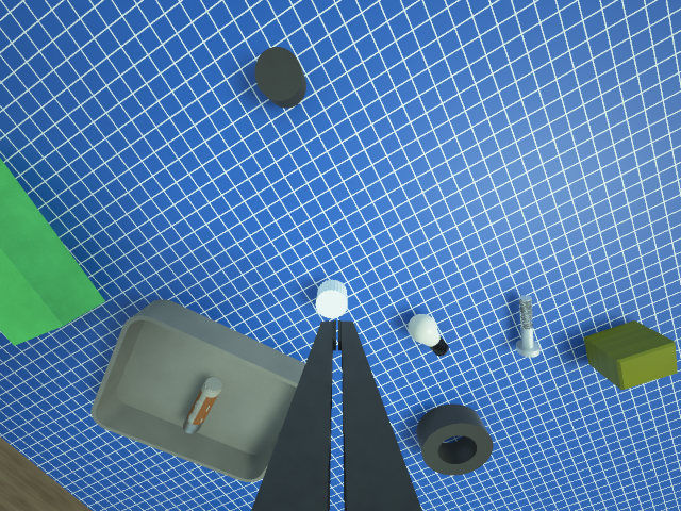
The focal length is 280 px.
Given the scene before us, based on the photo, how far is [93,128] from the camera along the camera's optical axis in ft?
0.575

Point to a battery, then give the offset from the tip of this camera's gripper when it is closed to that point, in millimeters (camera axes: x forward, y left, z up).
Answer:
(202,405), offset (67, 106, -79)

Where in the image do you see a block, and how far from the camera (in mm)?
(35, 269), 176 mm

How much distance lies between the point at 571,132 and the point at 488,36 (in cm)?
7.9

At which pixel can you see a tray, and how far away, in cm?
(173,377), 23.0 cm

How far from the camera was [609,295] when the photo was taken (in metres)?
0.211

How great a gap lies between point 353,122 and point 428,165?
0.180 ft

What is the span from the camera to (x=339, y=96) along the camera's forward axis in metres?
0.170

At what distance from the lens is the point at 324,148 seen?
179mm

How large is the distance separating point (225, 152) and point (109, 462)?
307 mm

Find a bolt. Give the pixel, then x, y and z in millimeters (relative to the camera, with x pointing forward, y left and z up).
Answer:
[527,329], at (207, -137, -54)

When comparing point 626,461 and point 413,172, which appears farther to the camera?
point 626,461

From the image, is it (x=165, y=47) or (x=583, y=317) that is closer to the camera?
(x=165, y=47)

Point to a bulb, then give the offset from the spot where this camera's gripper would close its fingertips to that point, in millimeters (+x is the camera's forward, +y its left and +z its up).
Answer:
(427, 333), offset (44, -62, -17)

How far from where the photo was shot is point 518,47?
16.2 cm

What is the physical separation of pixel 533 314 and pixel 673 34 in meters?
0.185

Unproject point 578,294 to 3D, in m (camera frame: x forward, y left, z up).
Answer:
(0.211, -0.178, -0.029)

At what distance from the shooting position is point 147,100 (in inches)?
6.72

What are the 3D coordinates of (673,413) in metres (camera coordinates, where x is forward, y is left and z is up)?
(0.246, -0.290, -0.138)

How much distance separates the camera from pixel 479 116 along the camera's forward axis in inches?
6.83

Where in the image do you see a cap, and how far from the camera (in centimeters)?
(331, 299), 19.2 centimeters

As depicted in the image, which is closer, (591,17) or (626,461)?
(591,17)

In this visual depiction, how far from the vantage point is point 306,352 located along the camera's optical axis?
226 millimetres
